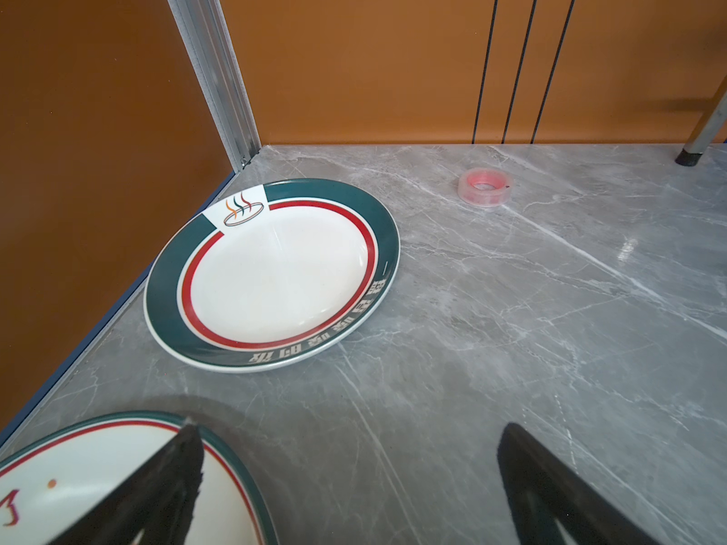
Where along the depth axis is the teal-rimmed plate at pixel 276,274, counting from the camera?
Close to 10.0 inches.
Guess how far the surface at 71,396 is from the lens.
7.8 inches.
What's the depth to the sunburst plate at pixel 68,482?
Approximately 6.2 inches.
Taking the surface at 136,423 as the reference, how far behind it is the surface at 107,352 in depth?
Around 2.2 inches, I think.
Could you estimate how far the surface at 37,95 is from the camera?
Maybe 9.0 inches.
What distance is the surface at 298,451 from the camera at?
I'd estimate 6.6 inches.
Range to the surface at 524,119?
Depth: 15.4 inches.
From the camera's point of view, is the surface at 349,108 more than 30 inches away?
nope
